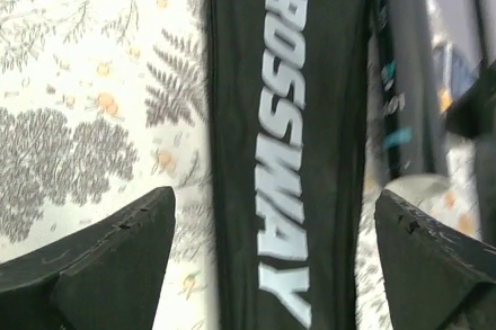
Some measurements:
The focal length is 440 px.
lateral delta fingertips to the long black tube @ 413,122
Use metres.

0.139 m right to line up with the long black tube @ 413,122.

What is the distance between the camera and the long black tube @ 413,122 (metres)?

About 0.449 m.

